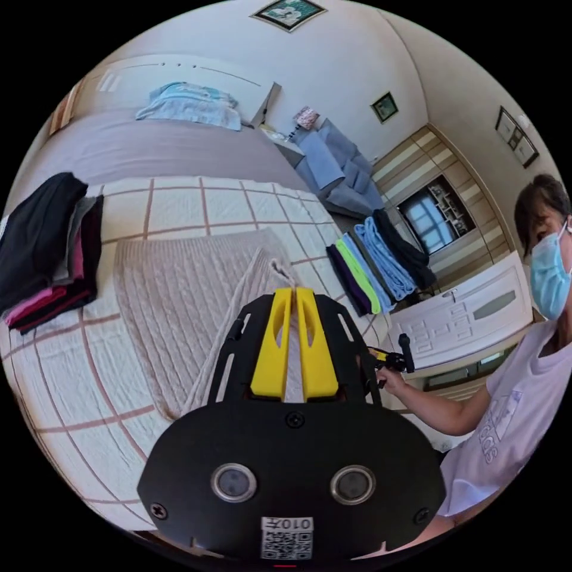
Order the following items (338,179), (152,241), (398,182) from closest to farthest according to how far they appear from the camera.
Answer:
(152,241) → (338,179) → (398,182)

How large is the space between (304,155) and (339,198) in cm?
66.9

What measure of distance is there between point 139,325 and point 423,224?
3.97 meters

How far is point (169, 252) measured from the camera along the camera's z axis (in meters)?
0.34

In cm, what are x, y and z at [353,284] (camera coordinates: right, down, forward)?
(27.8, -3.4, 67.8)

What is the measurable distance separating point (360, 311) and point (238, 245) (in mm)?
563

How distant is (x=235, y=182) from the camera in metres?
0.58

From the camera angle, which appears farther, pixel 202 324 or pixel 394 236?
pixel 394 236

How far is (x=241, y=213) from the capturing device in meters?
0.53

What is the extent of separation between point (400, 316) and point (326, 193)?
1.89 meters

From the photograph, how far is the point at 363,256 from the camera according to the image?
0.62 m

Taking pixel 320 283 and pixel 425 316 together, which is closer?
pixel 320 283

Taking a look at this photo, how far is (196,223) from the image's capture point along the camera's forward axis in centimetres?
41.4

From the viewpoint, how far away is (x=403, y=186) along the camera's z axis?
2487 millimetres

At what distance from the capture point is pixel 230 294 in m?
0.39

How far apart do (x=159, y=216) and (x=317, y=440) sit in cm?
53.6

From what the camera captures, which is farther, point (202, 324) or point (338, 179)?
point (338, 179)

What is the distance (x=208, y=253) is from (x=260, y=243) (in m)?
0.18

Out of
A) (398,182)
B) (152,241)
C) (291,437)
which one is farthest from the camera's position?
(398,182)

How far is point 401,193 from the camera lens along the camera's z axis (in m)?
2.58

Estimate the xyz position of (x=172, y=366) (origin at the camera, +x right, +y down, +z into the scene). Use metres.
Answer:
(-0.224, 0.144, 0.260)

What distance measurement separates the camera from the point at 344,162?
74.38 inches

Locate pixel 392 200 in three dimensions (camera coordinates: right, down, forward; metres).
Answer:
(2.169, -1.907, 2.769)
